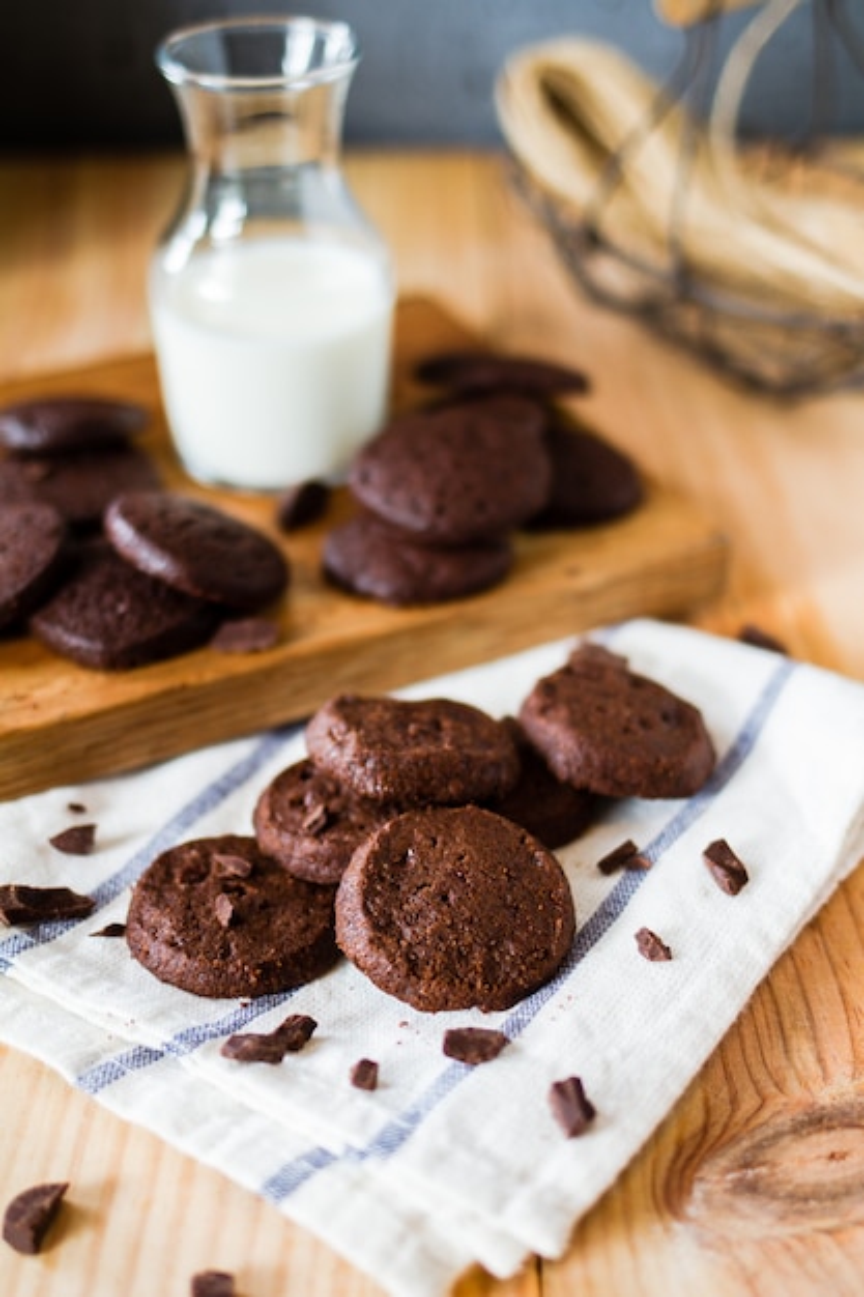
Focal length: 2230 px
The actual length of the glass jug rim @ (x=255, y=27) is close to 6 centimeters.
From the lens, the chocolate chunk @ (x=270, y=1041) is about 50 centimeters away.
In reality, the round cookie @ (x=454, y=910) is 6 centimeters wide.
